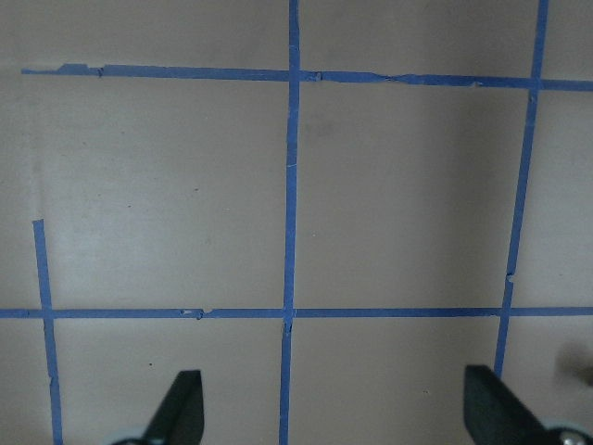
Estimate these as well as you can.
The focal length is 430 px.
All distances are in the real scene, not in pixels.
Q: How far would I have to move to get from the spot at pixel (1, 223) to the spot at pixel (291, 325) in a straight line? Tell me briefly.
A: About 12.1 inches, straight-line.
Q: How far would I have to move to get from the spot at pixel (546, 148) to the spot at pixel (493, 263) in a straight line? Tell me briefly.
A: About 5.1 inches, straight-line.
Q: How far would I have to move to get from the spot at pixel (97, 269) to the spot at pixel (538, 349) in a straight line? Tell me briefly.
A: About 19.1 inches, straight-line.
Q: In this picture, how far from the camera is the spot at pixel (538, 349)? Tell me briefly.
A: Somewhere near 19.1 inches.
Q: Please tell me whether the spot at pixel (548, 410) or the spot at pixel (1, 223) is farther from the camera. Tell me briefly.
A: The spot at pixel (548, 410) lies farther out.
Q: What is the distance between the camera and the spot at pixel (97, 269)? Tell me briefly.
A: Around 17.1 inches.
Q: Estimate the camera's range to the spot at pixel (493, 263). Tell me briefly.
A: 18.1 inches or so.
